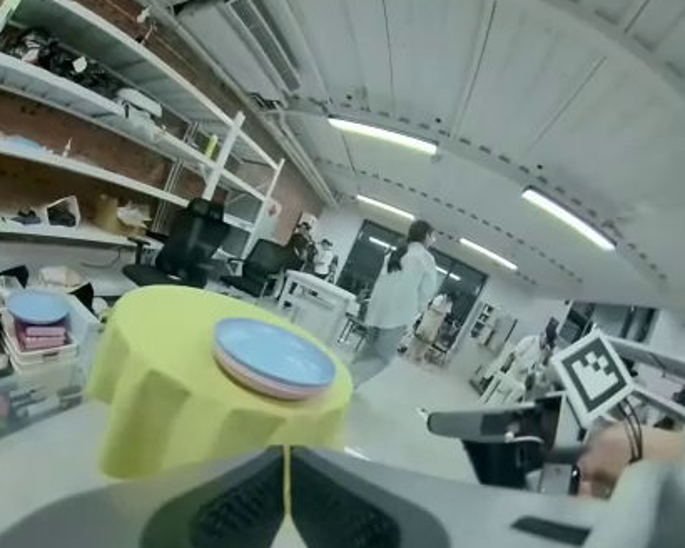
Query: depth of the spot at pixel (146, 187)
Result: about 149.2 cm
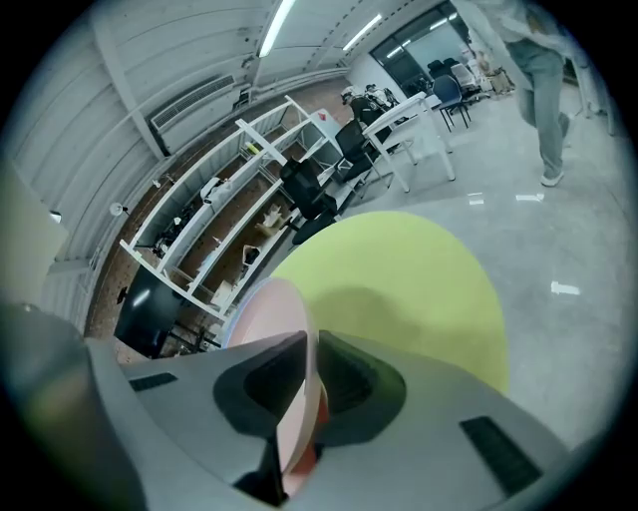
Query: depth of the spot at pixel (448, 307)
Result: about 10.8 cm
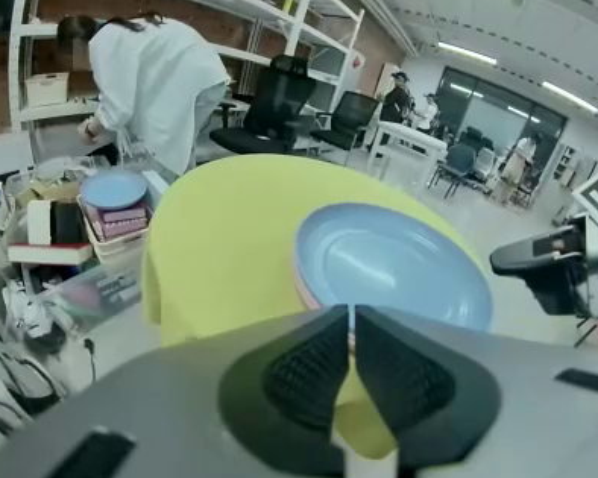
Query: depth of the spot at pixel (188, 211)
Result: about 32.5 cm
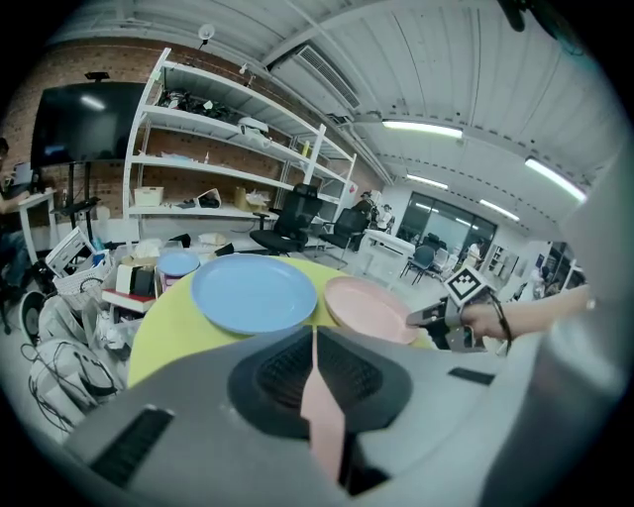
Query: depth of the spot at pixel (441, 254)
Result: about 348.5 cm
